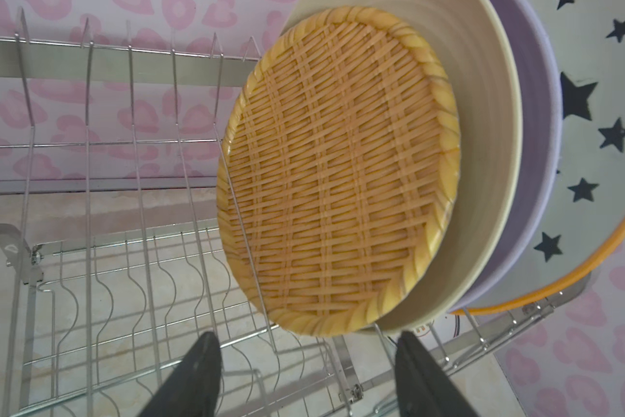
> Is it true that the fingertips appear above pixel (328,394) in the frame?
yes
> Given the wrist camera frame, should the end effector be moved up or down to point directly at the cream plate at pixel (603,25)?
up
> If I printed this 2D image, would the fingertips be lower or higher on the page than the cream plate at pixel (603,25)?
lower
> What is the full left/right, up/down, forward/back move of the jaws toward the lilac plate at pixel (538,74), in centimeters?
right by 9 / up by 6 / forward by 7
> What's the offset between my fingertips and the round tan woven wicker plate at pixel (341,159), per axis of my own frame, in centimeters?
right by 2 / up by 0 / forward by 11
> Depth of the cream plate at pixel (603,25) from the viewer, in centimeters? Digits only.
16
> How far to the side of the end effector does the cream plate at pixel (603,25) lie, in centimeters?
right by 15
